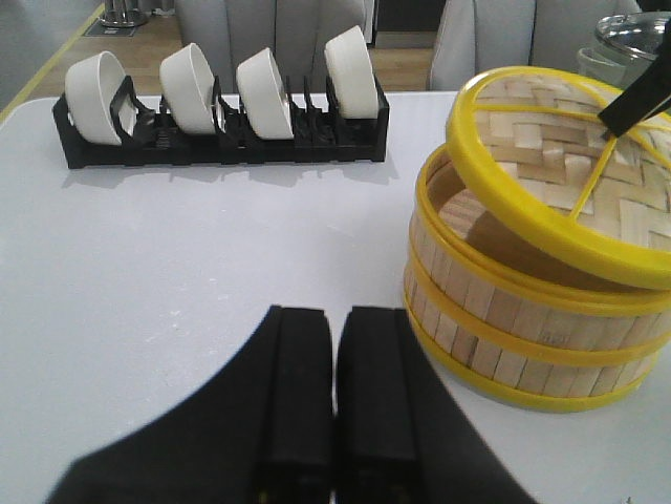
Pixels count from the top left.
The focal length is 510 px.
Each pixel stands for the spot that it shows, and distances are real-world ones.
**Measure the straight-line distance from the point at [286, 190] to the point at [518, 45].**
67.3 centimeters.

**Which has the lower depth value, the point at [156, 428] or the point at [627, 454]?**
The point at [156, 428].

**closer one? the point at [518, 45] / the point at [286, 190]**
The point at [286, 190].

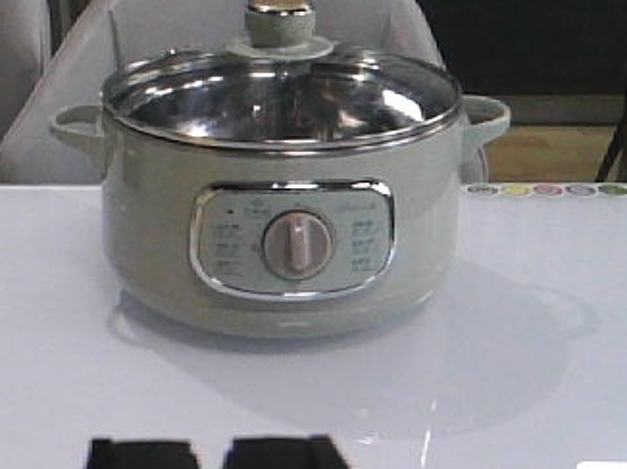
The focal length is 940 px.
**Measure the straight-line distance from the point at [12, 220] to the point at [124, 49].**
28.0 centimeters.

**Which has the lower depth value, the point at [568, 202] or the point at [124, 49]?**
The point at [568, 202].

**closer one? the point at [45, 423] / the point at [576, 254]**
The point at [45, 423].

